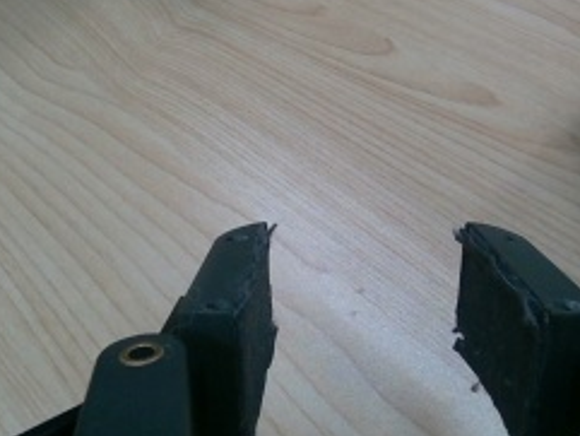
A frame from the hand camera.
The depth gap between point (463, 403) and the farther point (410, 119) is 5.7 centimeters.
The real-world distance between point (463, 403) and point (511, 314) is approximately 7.6 centimeters.
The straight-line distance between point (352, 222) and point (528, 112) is 8.0 centimeters.
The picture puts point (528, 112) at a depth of 19.1 centimeters.
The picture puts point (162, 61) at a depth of 23.8 centimeters.
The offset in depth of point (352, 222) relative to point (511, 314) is 10.1 centimeters.
